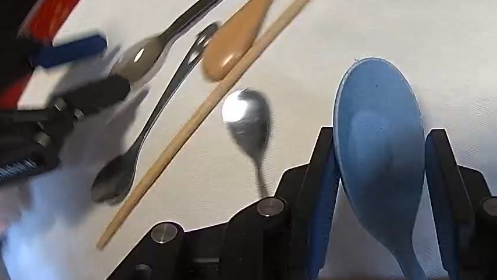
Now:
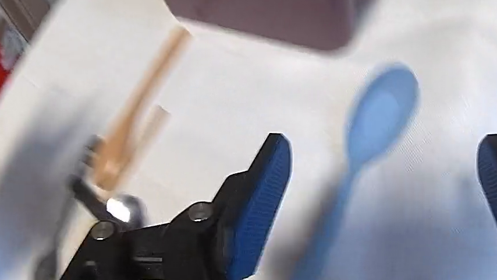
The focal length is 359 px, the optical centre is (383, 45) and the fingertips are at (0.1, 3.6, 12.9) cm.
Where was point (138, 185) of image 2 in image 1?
[266, 79]
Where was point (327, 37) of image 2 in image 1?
out of view
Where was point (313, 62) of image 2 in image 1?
out of view
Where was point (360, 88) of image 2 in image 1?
out of view
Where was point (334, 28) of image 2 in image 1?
out of view
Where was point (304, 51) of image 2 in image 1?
out of view
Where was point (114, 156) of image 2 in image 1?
[238, 43]
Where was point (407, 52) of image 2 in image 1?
out of view
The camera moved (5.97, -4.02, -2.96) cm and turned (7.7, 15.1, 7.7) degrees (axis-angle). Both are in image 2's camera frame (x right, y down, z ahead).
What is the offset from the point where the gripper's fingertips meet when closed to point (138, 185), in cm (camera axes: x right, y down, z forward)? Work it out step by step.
In image 1: (266, 79)
Lens distortion: too large to triangulate
Estimated depth ≈ 18.3 cm
Right of the camera ≈ -16.1 cm
Down from the camera ≈ 9.3 cm
Offset = (right, down, depth) - fingertips = (-16.1, 9.3, 18.3) - (0.1, 3.6, 12.9) = (-16.2, 5.7, 5.4) cm
If I closed now, would that point be between the fingertips? no
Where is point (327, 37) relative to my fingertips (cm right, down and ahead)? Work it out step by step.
In image 1: out of view, so can't triangulate
Estimated depth ≈ 23.9 cm
Right of the camera = (x - centre x) × depth / focal length = (327 - 383) × 23.9 / 359 = -3.7 cm
Down from the camera = (y - centre y) × depth / focal length = (37 - 45) × 23.9 / 359 = -0.5 cm
Offset = (right, down, depth) - fingertips = (-3.7, -0.5, 23.9) - (0.1, 3.6, 12.9) = (-3.8, -4.1, 11.0) cm
If I closed now, would that point be between the fingertips? no
